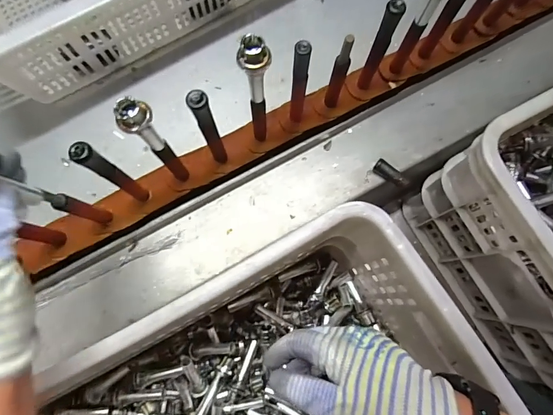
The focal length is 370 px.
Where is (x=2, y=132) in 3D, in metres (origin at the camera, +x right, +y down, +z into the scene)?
(-0.382, -0.106, 0.515)

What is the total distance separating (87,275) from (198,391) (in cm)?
22.9

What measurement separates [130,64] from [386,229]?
0.43 m

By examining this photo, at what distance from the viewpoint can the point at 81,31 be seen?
1.453ft

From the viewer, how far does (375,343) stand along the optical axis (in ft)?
0.95

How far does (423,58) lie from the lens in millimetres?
498

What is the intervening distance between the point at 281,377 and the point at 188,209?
9.75 inches

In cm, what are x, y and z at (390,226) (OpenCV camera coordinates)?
(10.9, 1.7, 34.8)

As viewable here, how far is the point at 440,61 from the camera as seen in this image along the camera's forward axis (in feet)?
1.67

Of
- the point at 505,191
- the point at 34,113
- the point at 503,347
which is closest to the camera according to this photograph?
the point at 505,191

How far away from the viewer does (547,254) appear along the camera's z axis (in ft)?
1.14

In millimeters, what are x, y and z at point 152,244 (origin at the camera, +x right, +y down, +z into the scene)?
(-150, 44, 450)

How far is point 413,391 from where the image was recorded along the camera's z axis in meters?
0.26

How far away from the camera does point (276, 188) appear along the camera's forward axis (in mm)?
471

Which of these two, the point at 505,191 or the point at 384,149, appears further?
the point at 384,149

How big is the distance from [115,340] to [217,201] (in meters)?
0.20

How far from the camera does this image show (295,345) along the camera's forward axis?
30.2 centimetres

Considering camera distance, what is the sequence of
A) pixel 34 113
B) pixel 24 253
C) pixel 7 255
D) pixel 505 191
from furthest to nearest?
pixel 34 113, pixel 24 253, pixel 505 191, pixel 7 255

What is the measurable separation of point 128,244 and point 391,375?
331 mm

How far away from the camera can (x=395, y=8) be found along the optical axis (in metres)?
0.35

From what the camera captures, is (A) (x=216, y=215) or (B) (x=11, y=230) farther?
(A) (x=216, y=215)

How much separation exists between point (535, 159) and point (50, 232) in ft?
1.97

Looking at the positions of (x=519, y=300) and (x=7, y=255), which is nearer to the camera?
(x=7, y=255)
